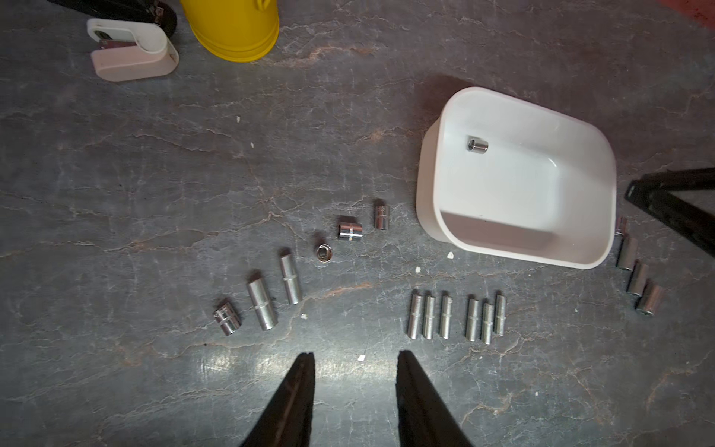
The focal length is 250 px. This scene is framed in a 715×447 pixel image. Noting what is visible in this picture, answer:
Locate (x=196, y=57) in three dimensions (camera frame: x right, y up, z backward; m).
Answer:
(-0.167, 0.163, -0.264)

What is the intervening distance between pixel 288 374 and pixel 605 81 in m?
0.602

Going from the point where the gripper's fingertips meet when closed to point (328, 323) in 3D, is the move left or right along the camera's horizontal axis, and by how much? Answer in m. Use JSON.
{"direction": "left", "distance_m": 0.030}

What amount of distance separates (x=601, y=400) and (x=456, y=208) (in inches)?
13.88

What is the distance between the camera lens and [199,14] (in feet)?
0.727

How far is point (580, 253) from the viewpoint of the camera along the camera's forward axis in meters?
0.317

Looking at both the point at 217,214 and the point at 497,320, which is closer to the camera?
the point at 217,214

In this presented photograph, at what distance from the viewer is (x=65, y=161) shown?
23.2 centimetres

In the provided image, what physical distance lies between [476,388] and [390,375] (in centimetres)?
12.0

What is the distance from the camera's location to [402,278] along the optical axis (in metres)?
0.304

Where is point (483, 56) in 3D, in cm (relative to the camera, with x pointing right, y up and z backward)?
(18.1, 21.9, -35.4)

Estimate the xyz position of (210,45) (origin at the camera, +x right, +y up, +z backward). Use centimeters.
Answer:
(-14.8, 17.0, -25.7)

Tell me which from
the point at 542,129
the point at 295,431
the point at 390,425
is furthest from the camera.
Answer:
the point at 542,129

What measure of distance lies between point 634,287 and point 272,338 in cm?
53.1

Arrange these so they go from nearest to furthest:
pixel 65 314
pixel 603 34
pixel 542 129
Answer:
pixel 65 314 < pixel 542 129 < pixel 603 34

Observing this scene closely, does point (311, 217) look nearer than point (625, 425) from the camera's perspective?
Yes

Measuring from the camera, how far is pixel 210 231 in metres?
0.257

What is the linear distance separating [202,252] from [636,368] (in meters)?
0.633

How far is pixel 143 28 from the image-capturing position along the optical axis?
0.228m

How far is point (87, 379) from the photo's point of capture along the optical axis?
0.738ft

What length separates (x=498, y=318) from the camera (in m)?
0.325

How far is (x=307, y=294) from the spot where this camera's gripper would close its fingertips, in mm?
190

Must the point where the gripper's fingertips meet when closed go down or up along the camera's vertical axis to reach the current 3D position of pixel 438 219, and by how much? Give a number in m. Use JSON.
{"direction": "up", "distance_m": 0.053}

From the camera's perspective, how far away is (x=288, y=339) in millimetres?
269

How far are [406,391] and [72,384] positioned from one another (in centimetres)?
31.5

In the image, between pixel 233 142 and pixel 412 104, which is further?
pixel 412 104

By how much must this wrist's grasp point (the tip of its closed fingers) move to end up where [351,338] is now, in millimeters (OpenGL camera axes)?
(-4, -73, -190)
